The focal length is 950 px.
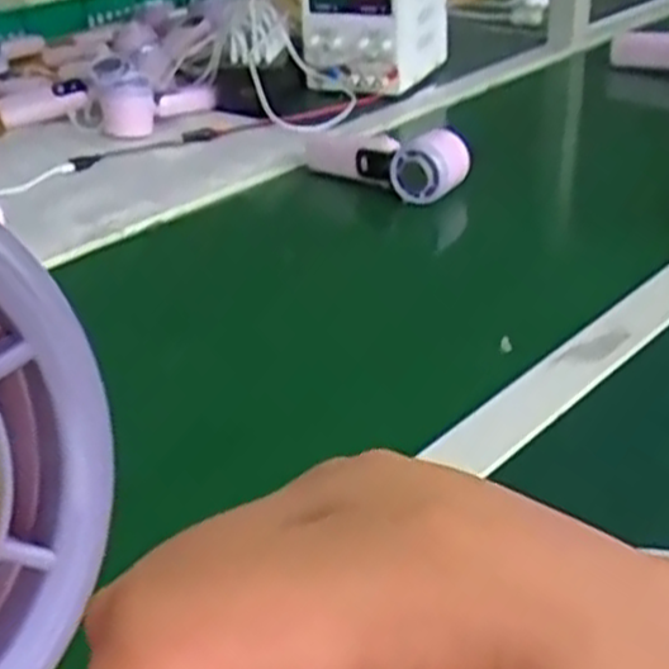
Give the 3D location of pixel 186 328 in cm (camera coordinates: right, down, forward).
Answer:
(-16.7, -0.6, 106.5)

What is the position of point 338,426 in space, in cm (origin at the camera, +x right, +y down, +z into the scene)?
(0.5, 10.5, 108.0)

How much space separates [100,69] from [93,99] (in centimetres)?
3.8

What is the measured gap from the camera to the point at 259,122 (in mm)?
1130

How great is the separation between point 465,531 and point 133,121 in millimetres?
1034

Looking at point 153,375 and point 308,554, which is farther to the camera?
point 153,375

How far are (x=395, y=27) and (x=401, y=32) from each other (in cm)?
1.1

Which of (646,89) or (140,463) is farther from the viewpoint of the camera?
(646,89)

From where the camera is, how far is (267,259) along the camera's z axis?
1.020 meters

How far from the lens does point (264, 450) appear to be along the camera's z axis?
1.120m

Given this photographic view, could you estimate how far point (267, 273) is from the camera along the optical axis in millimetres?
1027

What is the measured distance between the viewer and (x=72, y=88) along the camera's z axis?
3.780 ft

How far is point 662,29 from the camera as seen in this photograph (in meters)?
1.310

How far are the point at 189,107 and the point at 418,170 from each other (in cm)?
37.5

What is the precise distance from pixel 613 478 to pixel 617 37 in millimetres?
855

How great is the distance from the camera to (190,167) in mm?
1029

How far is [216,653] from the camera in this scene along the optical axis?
4.63 inches

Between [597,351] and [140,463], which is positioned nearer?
[597,351]

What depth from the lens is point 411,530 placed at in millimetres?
126

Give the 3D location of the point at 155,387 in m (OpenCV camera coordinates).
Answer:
(-0.209, 0.061, 1.098)

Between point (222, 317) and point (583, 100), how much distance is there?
0.787 meters

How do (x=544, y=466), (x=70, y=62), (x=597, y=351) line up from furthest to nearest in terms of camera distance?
(x=70, y=62), (x=544, y=466), (x=597, y=351)

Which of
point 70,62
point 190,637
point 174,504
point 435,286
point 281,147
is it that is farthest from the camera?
point 70,62
